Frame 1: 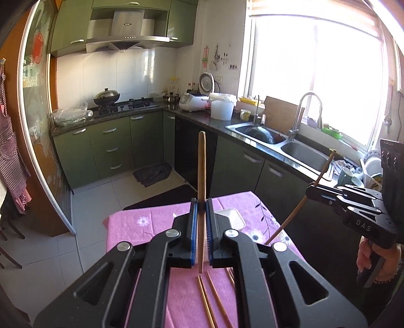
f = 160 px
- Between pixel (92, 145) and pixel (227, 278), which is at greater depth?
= pixel (92, 145)
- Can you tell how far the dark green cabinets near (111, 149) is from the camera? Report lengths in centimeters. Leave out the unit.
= 148.0
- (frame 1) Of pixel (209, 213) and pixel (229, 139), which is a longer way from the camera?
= pixel (229, 139)
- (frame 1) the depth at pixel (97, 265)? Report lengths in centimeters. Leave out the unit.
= 4.9
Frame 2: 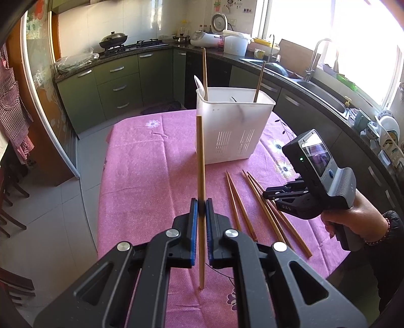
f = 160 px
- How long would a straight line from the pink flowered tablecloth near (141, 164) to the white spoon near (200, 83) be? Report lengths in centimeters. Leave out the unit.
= 21.3
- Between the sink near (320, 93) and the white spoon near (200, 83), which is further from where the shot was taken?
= sink
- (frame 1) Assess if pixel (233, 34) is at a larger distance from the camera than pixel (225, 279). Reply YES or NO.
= YES.
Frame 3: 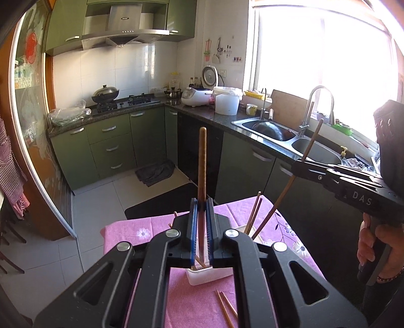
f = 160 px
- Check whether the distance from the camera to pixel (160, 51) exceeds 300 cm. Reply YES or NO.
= NO.
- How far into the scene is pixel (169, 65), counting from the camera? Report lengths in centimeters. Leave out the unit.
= 185.2
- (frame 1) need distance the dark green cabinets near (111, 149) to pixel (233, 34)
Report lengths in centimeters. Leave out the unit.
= 182.7
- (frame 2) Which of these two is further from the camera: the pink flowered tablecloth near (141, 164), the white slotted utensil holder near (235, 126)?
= pink flowered tablecloth
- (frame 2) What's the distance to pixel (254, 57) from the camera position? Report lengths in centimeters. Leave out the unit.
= 105.3
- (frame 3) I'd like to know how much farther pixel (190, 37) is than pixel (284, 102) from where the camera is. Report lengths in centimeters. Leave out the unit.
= 39.5
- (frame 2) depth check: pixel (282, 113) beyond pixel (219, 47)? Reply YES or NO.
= NO.
